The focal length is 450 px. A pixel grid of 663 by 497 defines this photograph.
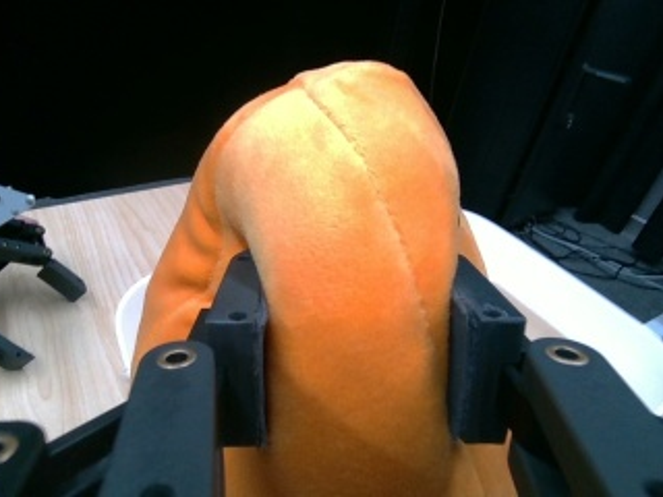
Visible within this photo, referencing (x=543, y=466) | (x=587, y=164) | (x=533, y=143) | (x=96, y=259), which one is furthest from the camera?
(x=587, y=164)

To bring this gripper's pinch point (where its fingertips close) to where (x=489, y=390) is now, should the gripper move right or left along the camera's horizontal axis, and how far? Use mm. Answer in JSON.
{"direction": "right", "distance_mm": 23}

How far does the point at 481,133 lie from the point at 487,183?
175mm

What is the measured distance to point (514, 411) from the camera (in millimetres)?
71

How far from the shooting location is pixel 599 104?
4.904ft

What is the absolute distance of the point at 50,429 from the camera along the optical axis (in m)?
0.30

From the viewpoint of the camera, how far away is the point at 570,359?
70 mm

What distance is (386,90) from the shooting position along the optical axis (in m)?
0.09

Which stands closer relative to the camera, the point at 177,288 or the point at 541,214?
the point at 177,288

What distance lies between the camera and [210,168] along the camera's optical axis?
95mm

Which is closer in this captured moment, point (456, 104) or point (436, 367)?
point (436, 367)

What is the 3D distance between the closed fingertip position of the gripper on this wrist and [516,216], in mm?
1733

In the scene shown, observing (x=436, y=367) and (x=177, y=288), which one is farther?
(x=177, y=288)

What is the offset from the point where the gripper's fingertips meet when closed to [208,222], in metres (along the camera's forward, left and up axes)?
(-0.013, 0.030, 0.012)

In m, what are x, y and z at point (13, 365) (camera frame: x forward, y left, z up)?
(0.320, 0.236, -0.087)

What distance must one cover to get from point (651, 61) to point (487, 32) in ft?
2.09

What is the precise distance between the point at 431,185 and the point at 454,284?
0.02 metres

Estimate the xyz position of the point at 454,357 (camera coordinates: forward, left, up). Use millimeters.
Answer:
(78, -21, -19)

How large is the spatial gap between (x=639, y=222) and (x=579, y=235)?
0.26m

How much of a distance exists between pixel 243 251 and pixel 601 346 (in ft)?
0.86

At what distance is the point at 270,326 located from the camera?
7.7cm

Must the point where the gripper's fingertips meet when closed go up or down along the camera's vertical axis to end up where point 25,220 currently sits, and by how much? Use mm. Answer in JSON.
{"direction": "up", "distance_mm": 31}

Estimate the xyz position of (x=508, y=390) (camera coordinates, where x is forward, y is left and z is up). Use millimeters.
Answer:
(73, -28, -22)

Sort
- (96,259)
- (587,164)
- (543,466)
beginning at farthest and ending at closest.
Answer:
(587,164)
(96,259)
(543,466)

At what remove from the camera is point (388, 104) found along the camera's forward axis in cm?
8.3

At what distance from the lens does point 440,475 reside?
0.08 meters

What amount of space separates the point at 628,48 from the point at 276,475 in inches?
68.99
